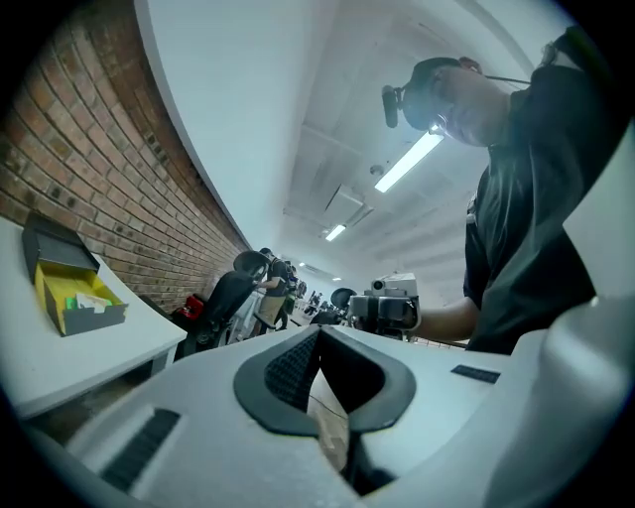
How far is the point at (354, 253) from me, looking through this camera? 574.3 centimetres
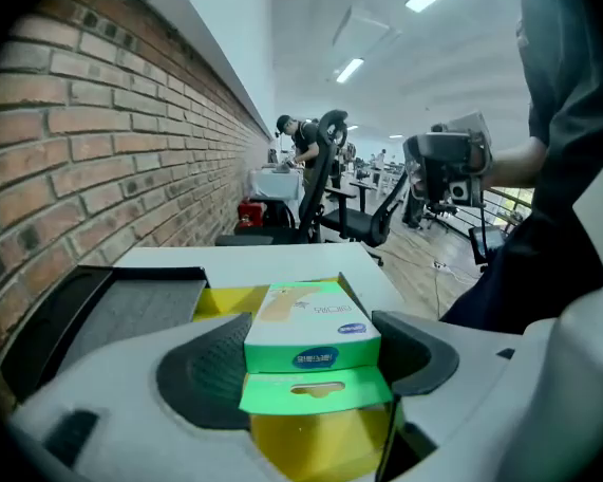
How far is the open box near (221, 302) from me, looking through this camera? 19.1 centimetres
